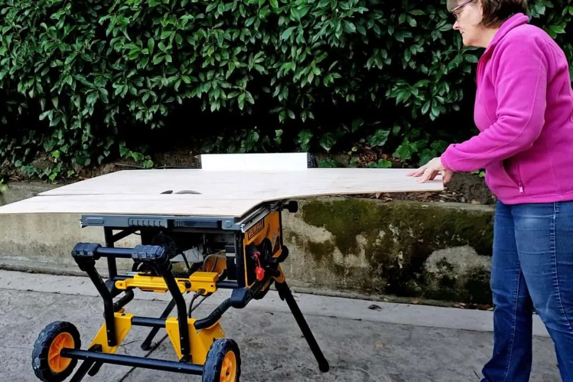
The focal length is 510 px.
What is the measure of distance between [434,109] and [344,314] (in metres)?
1.56

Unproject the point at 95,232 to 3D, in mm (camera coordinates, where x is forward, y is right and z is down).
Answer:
(4191, -1573, 341)

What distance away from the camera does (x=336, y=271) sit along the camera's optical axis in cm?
373

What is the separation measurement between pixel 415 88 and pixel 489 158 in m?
2.01

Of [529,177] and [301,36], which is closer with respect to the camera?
[529,177]

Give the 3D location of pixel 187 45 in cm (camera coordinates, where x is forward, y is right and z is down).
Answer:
(385, -75, -110)

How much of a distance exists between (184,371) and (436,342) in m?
1.72

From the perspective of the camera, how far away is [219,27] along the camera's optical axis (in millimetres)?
3785

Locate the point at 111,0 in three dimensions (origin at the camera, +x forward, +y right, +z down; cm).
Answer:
(409, -141, -153)

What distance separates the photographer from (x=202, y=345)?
77.7 inches

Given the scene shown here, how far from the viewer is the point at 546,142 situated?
5.76 ft

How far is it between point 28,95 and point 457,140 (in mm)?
3604

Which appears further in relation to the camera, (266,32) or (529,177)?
(266,32)

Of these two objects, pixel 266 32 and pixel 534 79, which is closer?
pixel 534 79

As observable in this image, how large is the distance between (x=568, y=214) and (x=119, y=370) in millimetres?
2308

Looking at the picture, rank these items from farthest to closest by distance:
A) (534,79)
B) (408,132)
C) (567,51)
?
1. (408,132)
2. (567,51)
3. (534,79)

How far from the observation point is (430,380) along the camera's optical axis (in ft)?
8.52

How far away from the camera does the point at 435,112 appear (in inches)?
140

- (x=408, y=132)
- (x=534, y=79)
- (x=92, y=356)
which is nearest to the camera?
(x=534, y=79)

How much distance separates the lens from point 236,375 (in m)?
1.93

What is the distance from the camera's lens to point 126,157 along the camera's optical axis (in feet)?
14.8

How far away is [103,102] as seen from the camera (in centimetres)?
414

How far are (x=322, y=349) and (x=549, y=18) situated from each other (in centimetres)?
252
